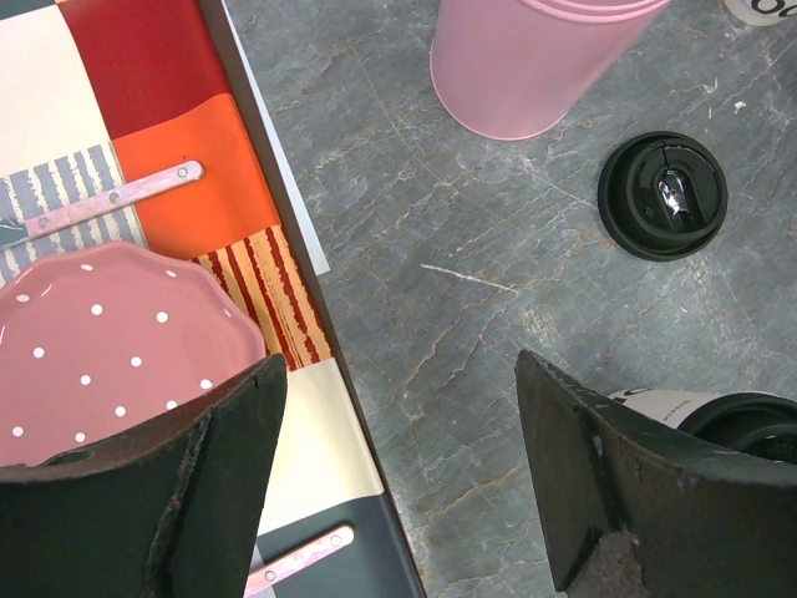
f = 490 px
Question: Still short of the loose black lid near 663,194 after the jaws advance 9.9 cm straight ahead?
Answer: Yes.

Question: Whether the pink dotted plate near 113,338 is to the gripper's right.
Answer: No.

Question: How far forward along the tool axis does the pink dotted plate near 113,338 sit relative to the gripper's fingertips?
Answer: About 9.7 cm.

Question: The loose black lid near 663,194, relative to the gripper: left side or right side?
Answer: Right.

